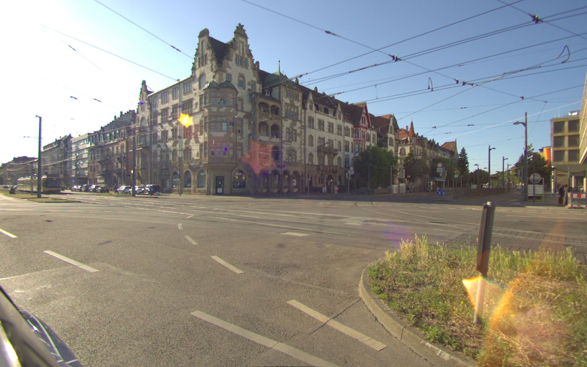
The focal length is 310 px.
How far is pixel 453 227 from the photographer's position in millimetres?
11404

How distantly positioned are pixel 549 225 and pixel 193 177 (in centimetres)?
4388

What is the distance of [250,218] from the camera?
14.7 metres

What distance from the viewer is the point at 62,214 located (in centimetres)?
1664

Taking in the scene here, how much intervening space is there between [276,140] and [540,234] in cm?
4197

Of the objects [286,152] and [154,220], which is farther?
[286,152]

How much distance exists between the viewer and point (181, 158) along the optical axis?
5061 centimetres

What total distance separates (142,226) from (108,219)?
363cm

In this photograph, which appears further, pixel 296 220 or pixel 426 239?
pixel 296 220

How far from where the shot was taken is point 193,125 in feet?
158

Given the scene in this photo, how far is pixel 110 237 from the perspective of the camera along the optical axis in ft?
29.3

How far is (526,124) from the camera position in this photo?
3158cm

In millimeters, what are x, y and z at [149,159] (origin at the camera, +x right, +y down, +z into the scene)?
(-26848, -4294, 58504)

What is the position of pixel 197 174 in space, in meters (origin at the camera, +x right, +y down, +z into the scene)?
(-14.19, -1.22, 47.27)

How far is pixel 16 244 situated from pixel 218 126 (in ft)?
122

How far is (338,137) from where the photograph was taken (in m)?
67.8

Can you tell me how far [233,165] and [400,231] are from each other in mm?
36184

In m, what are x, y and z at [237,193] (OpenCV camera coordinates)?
(-7.78, 1.60, 46.15)

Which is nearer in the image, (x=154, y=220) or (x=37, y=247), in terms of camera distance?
(x=37, y=247)

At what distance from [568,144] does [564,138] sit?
1.83m

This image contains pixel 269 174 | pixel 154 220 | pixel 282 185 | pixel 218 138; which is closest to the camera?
pixel 154 220

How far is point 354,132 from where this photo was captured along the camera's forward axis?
72.4m

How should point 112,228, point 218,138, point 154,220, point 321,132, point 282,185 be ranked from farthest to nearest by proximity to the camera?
point 321,132, point 282,185, point 218,138, point 154,220, point 112,228
